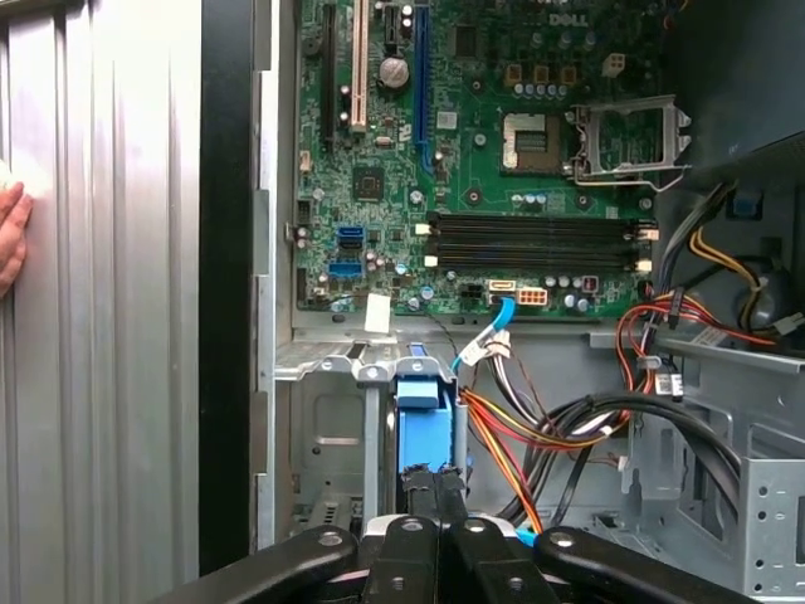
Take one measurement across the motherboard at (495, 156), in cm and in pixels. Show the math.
True size ≈ 24.4 cm
Edges: (298, 150), (673, 162)
Apparent size = √((673 − 298)² + (162 − 150)²) = 375 px
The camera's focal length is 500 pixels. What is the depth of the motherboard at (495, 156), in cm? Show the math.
Depth = focal length × true size / apparent size = 500 × 24.4 / 375 = 32.5 cm
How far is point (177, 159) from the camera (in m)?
0.349
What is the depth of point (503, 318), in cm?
29.5
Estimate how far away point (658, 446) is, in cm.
30.3
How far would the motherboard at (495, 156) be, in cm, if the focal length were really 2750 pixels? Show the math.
Depth = focal length × true size / apparent size = 2750 × 24.4 / 375 = 178.9 cm
